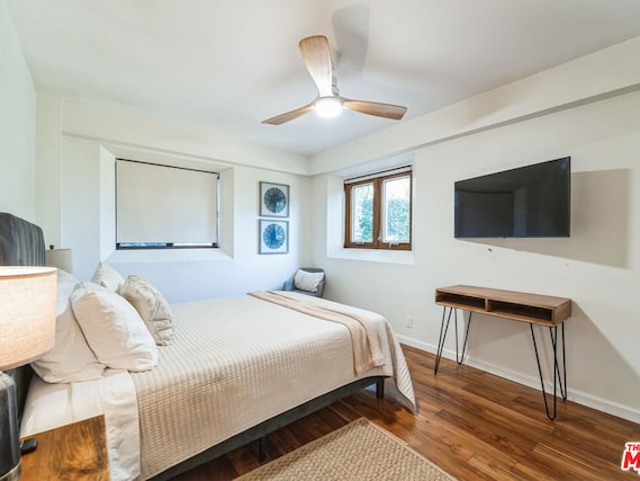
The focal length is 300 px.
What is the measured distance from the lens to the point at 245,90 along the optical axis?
2510 mm

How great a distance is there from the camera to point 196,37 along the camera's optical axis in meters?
1.85

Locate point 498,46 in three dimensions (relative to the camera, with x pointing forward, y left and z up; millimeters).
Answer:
(1940, -1162, 1257)

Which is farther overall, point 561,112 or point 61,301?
point 561,112

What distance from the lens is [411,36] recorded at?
184cm

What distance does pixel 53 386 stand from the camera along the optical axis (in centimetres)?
118

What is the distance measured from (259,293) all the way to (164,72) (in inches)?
82.6

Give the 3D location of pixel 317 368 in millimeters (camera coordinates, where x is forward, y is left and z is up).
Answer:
(1796, 14, -778)

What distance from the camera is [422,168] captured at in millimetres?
3183

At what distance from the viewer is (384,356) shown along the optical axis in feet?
6.89

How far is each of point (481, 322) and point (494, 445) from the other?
3.85 feet

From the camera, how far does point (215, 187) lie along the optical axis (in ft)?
13.2

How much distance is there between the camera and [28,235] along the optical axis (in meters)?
1.49

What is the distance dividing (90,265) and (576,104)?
14.4 feet

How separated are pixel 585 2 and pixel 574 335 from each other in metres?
2.10

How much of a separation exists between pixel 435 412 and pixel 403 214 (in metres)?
2.27

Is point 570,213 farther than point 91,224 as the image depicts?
No

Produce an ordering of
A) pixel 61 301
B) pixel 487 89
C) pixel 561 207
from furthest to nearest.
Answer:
pixel 487 89
pixel 561 207
pixel 61 301

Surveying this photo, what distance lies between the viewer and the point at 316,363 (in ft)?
5.88

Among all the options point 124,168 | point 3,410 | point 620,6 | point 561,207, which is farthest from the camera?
point 124,168

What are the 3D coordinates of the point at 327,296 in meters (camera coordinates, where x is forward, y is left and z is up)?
(4.40, -0.12, -0.84)

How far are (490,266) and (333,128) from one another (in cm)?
216

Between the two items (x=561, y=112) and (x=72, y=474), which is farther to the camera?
(x=561, y=112)
